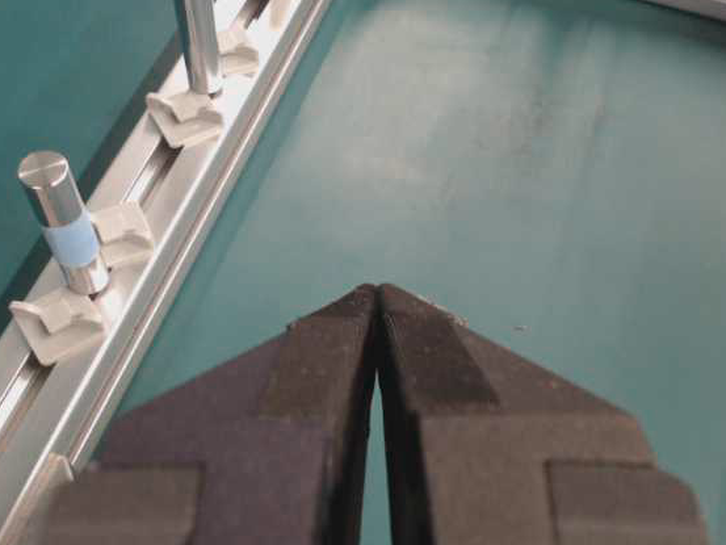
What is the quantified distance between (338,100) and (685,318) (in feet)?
0.49

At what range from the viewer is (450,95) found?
1.078 ft

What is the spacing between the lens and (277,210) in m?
0.29

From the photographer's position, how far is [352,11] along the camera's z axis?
0.35 meters

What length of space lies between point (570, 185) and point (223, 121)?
127 millimetres

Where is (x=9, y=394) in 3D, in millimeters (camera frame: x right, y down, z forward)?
(-97, 33, 226)

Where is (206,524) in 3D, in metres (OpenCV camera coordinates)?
(-0.013, 0.021, 0.068)

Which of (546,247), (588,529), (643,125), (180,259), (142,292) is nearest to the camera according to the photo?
(588,529)

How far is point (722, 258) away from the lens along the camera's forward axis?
295 millimetres

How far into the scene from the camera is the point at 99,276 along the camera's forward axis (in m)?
0.24

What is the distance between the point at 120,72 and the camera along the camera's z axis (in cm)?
32.7

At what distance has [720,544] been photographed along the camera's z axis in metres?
0.24

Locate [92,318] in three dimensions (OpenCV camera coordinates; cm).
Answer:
(-7.5, 1.3, 23.0)

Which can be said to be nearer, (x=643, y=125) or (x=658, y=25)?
(x=643, y=125)

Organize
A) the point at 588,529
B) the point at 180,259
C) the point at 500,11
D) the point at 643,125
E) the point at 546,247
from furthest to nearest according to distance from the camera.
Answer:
the point at 500,11, the point at 643,125, the point at 546,247, the point at 180,259, the point at 588,529

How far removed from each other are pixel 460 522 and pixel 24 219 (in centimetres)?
25.7

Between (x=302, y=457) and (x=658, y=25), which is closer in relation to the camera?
(x=302, y=457)

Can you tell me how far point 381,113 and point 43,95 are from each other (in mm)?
130

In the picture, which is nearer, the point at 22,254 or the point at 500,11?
the point at 22,254

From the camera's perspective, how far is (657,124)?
1.072 feet

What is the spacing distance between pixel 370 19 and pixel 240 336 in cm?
15.6

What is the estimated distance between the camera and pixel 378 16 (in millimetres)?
350
